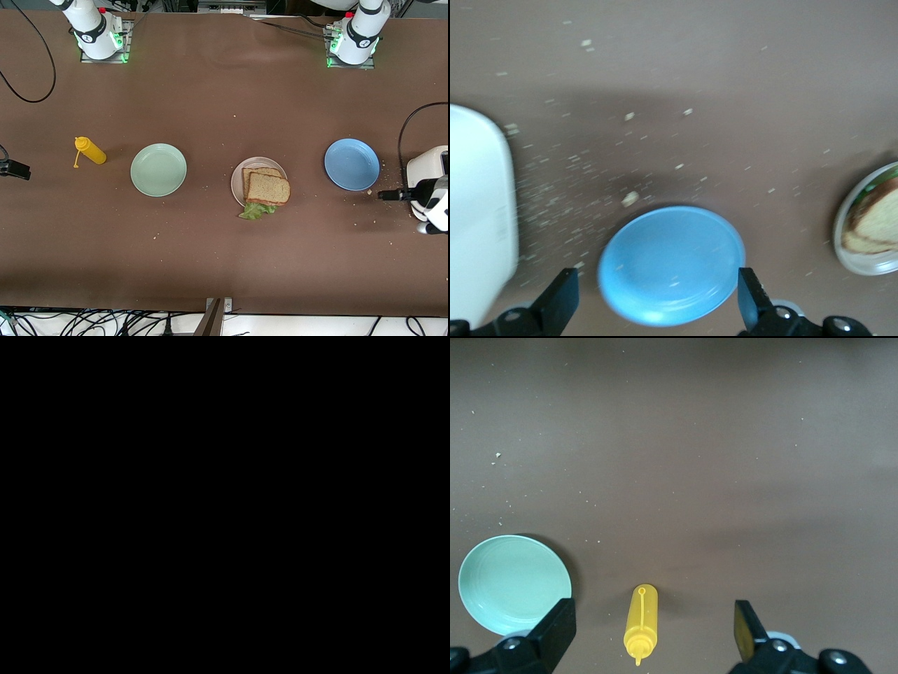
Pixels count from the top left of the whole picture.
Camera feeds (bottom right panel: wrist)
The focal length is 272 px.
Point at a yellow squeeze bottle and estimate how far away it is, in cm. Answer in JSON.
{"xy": [641, 621], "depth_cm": 39.3}
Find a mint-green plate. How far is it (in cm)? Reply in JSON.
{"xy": [515, 583], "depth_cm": 50.0}
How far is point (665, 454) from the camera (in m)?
0.47
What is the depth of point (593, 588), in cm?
51.4
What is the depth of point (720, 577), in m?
0.52
